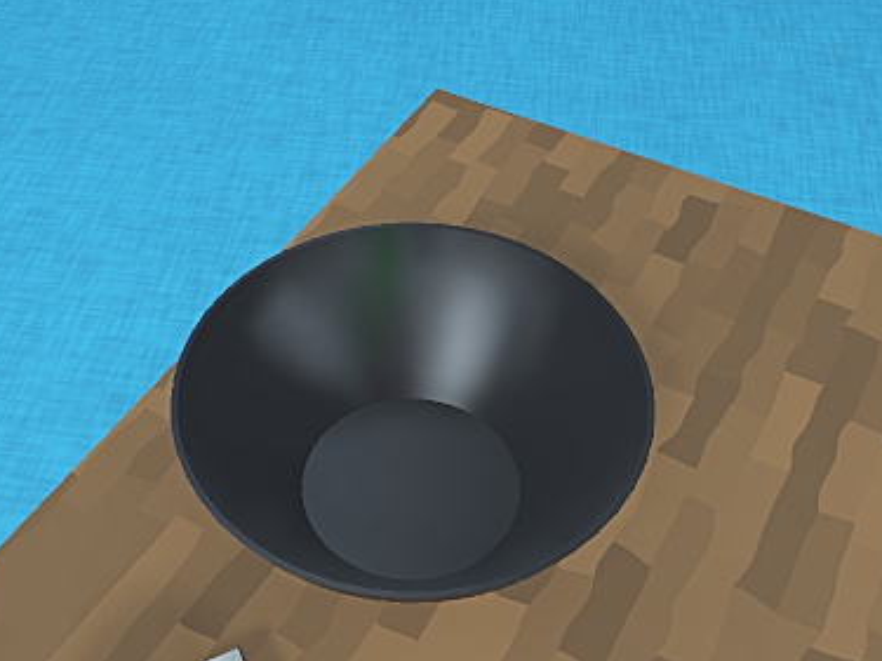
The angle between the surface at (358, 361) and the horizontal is 53 deg.
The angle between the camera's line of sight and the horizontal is 47 deg.
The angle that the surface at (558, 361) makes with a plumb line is 34 deg.
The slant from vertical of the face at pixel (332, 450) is 90 deg.
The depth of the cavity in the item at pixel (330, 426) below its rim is 3.6 cm.
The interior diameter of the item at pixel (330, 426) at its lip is 9.8 cm.
